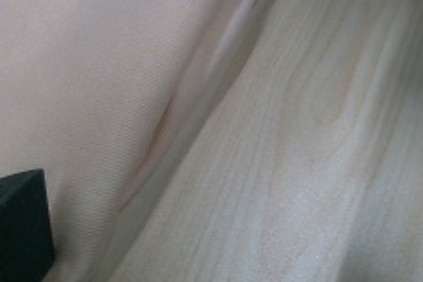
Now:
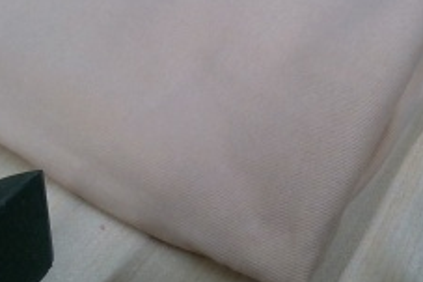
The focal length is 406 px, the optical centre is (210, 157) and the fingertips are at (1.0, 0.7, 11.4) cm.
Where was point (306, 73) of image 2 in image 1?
[74, 64]
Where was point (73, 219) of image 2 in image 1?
out of view
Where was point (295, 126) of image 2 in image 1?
[58, 131]
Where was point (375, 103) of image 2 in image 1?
[143, 99]
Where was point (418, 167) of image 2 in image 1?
[208, 151]
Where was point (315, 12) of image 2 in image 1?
out of view
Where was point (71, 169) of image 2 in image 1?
out of view
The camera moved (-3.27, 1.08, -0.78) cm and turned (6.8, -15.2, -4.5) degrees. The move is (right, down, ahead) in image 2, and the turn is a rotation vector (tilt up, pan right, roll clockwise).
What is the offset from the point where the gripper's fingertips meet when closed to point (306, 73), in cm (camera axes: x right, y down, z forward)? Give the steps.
Match in image 1: (74, 64)
Lens distortion: small
With the camera's turn undone = (74, 64) rotated by (-6.8, 15.2, 4.5) degrees = (193, 111)
Parallax in x = 193 - 306 = -113 px
Pixels from centre = 193 - 210 = -17 px
Depth = (focal length * move right - pixels from centre * move ahead) / parallax = (406 * (-3.27) - (-17) * (-0.78)) / (-113) = (-1327.62 - 13.26) / (-113) = -1340.88 / (-113) = 11.9 cm
Right of the camera = (x - centre x) * depth / focal length = (306 - 210) * 11.9 / 406 = 2.8 cm
Down from the camera = (y - centre y) * depth / focal length = (73 - 157) * 11.9 / 406 = -2.5 cm
From the fingertips = (right, down, depth) - fingertips = (2.8, -2.5, 11.9) - (1.0, 0.7, 11.4) = (1.8, -3.2, 0.5) cm
Between the fingers? no
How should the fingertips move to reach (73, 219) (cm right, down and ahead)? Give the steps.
Match in image 1: out of view, so can't triangulate
Estimated depth ≈ 11.9 cm
Right of the camera = (x - centre x) * depth / focal length = (73 - 210) * 11.9 / 406 = -4.0 cm
Down from the camera = (y - centre y) * depth / focal length = (219 - 157) * 11.9 / 406 = 1.8 cm
From the fingertips = (right, down, depth) - fingertips = (-4.0, 1.8, 11.9) - (1.0, 0.7, 11.4) = (-5.0, 1.1, 0.5) cm
Between the fingers? maybe
